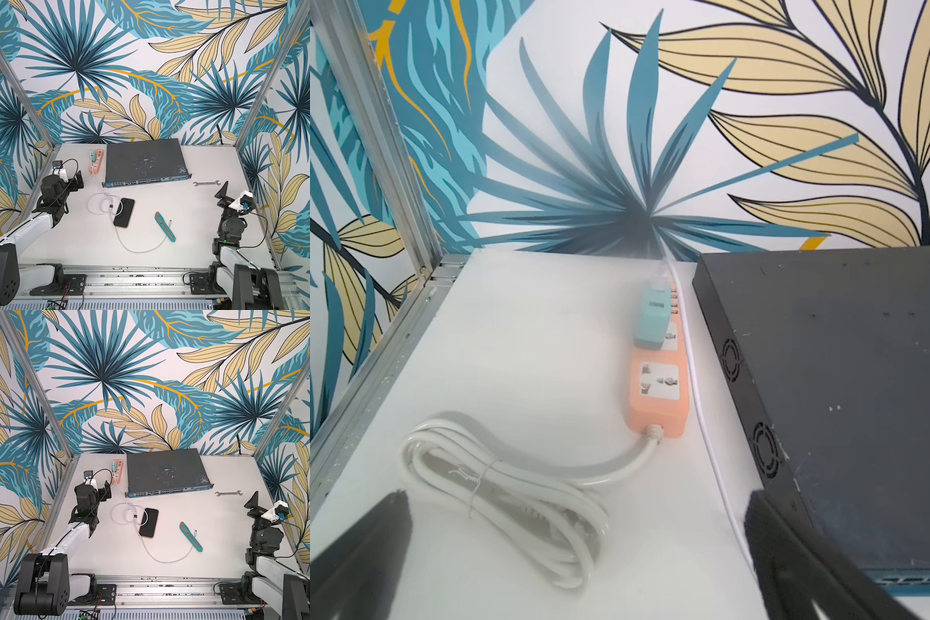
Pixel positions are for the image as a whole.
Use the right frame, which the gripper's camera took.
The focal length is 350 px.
Query: What's the left-right separation from the fingertips to the orange power strip at pixel (658, 386) in m? A rough figure will do. Number only. Positive means left.
Result: -0.07
Query: How far in front of the tool tip does the dark grey network switch at pixel (914, 401) sit along the approach axis, ignoring sideways offset in m? A rough figure will do. Number only.
Result: 0.14
Query: is the dark grey network switch at pixel (914, 401) more right than the gripper fingers
Yes or no?
Result: yes
